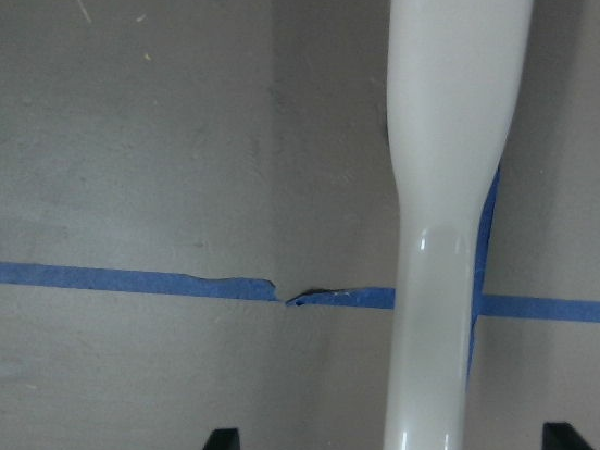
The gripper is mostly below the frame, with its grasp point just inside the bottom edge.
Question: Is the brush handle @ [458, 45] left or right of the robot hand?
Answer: Right.

